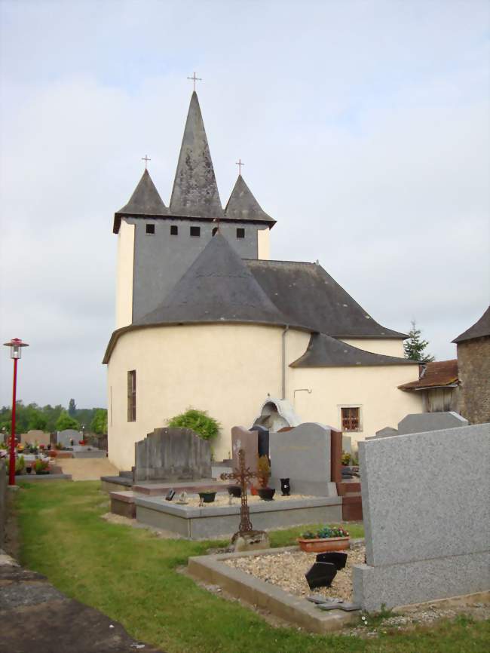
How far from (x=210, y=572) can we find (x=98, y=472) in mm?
17275

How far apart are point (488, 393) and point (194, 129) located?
22.3 metres

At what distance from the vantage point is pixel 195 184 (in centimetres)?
3497

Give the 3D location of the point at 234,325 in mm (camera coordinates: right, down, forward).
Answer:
(-328, -36, 21172)

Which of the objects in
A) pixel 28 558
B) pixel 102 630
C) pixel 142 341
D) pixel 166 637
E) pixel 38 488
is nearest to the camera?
pixel 102 630

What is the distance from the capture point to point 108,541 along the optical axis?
10.1 metres

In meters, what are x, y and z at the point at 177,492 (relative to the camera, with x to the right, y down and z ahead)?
(-1.34, 3.28, 13.01)

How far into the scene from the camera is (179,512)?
1029 centimetres

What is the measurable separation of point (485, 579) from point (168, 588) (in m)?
3.24

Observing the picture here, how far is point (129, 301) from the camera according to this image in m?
31.9

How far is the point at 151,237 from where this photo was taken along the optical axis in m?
32.5

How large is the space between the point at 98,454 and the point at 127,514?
18013 millimetres

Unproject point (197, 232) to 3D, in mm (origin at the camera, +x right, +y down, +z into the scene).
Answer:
(-2388, -4757, 33250)

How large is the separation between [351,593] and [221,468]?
1058cm

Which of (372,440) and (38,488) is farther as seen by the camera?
(38,488)

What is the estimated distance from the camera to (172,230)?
3281 centimetres

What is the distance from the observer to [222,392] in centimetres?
2072

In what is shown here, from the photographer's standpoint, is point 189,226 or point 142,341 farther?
point 189,226

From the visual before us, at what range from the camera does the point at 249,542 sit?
334 inches

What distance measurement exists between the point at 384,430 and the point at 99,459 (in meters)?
13.9

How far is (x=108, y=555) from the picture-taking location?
9062 millimetres

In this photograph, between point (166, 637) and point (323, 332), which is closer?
point (166, 637)

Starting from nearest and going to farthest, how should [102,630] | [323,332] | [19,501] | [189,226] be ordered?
[102,630] → [19,501] → [323,332] → [189,226]
